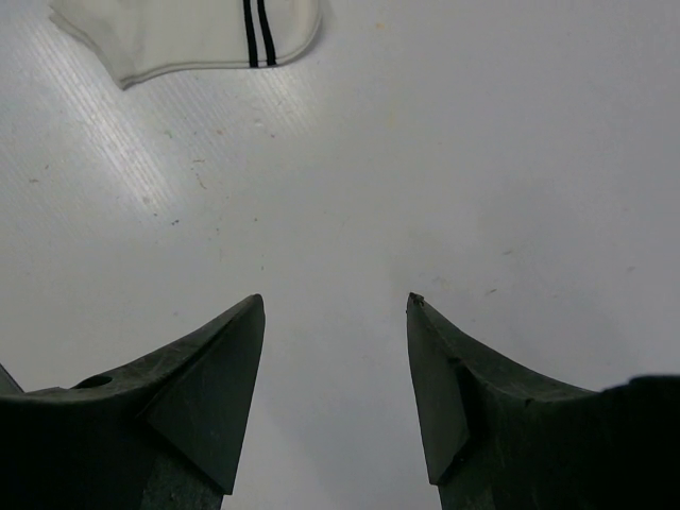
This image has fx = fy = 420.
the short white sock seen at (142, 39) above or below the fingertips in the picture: above
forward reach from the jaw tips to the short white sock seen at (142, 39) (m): 0.239
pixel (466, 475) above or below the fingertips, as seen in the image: below
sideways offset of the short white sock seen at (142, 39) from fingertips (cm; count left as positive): +15.1
